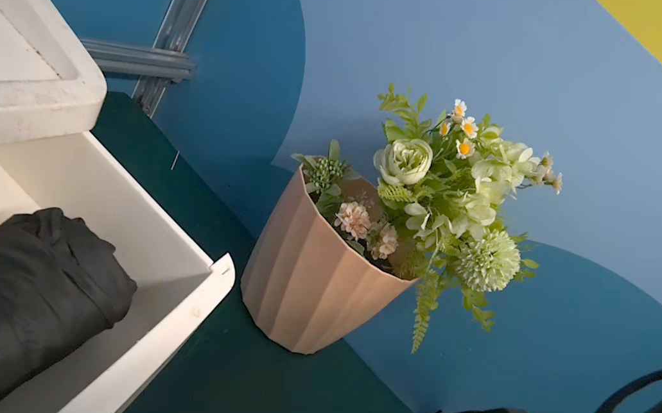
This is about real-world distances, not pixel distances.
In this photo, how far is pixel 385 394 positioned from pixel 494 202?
32.5 cm

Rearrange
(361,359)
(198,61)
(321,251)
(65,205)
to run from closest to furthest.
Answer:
(65,205) < (321,251) < (361,359) < (198,61)

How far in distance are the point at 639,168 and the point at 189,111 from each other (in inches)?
25.92

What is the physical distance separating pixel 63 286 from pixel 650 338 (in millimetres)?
644

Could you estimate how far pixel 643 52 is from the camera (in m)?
0.49

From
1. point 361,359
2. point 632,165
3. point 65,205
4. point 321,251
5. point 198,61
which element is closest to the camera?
point 65,205

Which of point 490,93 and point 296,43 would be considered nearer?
point 490,93

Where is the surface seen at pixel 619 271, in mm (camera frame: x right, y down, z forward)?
(351, 77, 549)

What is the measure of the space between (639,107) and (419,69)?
24.6 centimetres

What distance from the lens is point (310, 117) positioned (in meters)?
0.67

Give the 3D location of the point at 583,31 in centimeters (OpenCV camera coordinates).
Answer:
(27.7, -17.9, 50.9)

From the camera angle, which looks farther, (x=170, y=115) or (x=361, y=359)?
(x=170, y=115)

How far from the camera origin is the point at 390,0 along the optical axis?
58.2 cm

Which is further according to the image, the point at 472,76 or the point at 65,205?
the point at 472,76

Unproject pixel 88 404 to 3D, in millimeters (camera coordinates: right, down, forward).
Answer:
(-92, 70, 153)

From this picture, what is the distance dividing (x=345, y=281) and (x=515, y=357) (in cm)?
31.8

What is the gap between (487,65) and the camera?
0.56 m

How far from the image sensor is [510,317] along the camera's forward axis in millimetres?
617

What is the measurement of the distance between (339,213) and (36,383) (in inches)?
13.44

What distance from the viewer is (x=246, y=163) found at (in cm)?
73.6

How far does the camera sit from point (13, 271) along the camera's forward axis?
17.8 centimetres

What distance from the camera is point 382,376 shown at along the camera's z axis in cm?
69.7

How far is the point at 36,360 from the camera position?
17.4 centimetres
